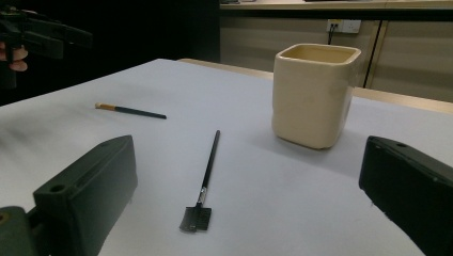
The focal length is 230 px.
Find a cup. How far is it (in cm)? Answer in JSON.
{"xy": [314, 93], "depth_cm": 24.8}
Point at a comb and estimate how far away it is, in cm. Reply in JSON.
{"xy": [206, 177], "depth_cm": 25.4}
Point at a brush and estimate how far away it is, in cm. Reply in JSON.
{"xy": [128, 112], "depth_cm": 40.9}
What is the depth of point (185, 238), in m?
0.20
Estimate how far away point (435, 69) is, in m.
1.14
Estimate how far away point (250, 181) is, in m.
0.25
